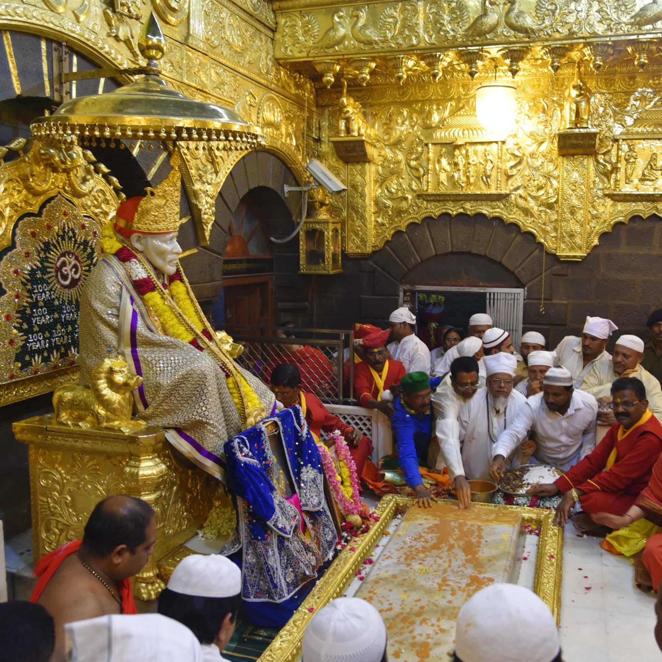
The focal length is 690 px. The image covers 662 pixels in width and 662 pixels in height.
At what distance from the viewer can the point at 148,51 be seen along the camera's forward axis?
374cm

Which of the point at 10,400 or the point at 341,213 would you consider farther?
the point at 341,213

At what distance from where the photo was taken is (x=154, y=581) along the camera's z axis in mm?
3504

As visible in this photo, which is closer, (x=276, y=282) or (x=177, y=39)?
(x=177, y=39)

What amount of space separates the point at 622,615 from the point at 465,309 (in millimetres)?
4822

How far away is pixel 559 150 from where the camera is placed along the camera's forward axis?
739 centimetres

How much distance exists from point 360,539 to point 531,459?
1.73 metres

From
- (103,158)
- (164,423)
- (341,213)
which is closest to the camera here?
(164,423)

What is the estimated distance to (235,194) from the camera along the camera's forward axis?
6.40 meters

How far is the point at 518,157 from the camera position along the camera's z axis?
7582mm

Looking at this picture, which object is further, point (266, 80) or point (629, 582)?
point (266, 80)

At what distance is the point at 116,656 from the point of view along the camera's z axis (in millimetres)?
1459

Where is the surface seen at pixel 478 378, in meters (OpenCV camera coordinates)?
(1.20, 0.39, 5.59)

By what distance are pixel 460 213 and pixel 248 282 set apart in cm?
252

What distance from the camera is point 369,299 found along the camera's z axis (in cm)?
816

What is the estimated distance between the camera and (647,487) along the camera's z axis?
3906mm

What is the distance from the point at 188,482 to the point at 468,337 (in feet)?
11.3

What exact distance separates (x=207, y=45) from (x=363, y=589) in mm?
4534

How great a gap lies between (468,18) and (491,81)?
844mm

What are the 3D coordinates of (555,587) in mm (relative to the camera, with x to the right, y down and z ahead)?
(1149, 1310, 3521)

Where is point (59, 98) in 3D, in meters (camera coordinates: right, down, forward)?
(-1.64, -1.41, 4.18)

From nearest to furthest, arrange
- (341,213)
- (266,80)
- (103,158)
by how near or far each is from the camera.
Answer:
(103,158) < (266,80) < (341,213)

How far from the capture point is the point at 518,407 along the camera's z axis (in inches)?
201
